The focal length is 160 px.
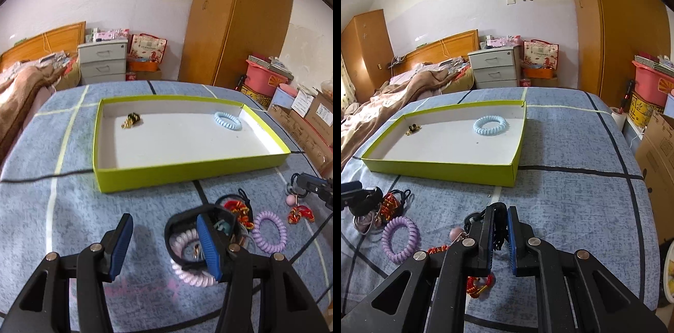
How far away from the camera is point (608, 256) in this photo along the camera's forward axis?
99 mm

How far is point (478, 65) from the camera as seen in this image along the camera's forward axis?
1.153 m

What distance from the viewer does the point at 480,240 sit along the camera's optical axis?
2.91 inches

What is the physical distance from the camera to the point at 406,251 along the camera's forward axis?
112mm

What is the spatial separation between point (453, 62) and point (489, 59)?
0.479m

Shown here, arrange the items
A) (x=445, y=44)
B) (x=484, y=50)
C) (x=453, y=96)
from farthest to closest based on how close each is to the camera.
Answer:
(x=445, y=44), (x=484, y=50), (x=453, y=96)

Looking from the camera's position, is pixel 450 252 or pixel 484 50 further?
pixel 484 50

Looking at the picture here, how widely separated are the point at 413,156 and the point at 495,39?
1729 mm

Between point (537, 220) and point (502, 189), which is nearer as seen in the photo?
point (537, 220)

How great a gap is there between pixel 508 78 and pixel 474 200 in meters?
1.332

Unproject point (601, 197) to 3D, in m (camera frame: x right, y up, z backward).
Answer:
(0.098, -0.031, -0.141)

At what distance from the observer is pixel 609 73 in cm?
68.9

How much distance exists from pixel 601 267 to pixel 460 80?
136.4 cm

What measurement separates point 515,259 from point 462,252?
0.025 metres

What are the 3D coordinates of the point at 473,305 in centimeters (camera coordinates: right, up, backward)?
(-2.5, -10.8, -8.5)

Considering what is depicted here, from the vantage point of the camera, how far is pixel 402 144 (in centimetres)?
25.7

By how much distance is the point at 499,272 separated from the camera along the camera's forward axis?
10.5cm

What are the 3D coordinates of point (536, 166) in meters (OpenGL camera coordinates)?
(0.033, 0.001, -0.182)

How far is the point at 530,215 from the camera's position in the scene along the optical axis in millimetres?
140

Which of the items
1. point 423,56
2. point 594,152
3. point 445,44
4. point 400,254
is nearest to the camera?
point 400,254

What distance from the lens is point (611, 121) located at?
238 millimetres

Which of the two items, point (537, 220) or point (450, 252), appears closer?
point (450, 252)

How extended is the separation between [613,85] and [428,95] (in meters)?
1.143
